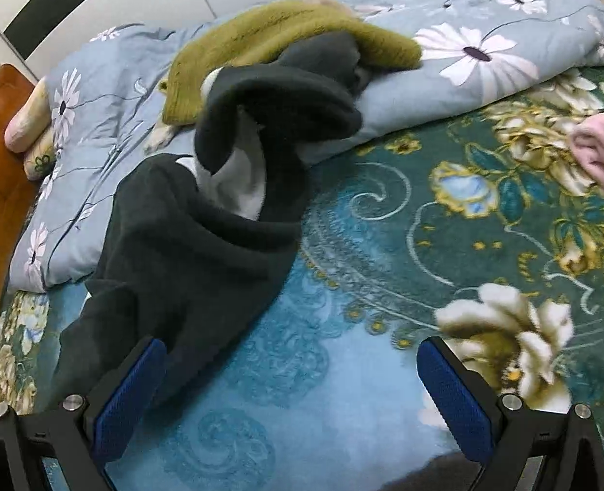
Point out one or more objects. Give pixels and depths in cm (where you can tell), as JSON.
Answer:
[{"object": "olive knitted garment", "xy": [282, 41], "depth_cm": 32.9}, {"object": "flowered quilt", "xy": [510, 36]}]

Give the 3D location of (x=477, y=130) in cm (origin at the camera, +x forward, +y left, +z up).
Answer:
(33.1, -23.8, 15.6)

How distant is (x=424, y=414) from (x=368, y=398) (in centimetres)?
5.2

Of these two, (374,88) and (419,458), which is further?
(374,88)

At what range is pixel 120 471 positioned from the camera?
0.813 ft

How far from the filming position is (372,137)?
36.5cm

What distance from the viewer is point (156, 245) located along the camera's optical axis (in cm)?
25.3

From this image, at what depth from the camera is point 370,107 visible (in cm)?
35.0

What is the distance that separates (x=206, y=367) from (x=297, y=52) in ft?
1.247

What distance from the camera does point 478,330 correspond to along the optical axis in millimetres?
223

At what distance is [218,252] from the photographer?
27.7 centimetres

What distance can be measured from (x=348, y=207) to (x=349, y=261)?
7.0 cm

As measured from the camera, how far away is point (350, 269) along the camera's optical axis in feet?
0.980

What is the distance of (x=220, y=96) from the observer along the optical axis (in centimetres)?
24.0

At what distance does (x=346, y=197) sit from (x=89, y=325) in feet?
0.999

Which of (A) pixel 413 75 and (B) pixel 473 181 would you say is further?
(A) pixel 413 75

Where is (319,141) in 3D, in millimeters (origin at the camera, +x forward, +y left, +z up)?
(340, -21, 123)

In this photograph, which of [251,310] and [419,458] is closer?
[419,458]
